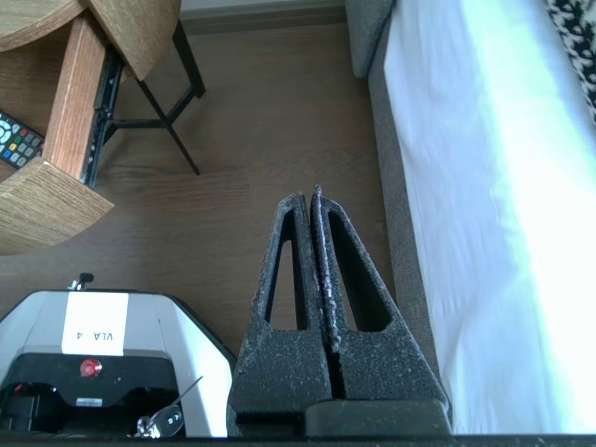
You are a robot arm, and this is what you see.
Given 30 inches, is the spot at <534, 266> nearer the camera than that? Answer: Yes
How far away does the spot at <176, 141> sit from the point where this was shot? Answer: It's 37.6 inches away.
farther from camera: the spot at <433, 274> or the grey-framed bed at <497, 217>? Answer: The spot at <433, 274> lies farther out.
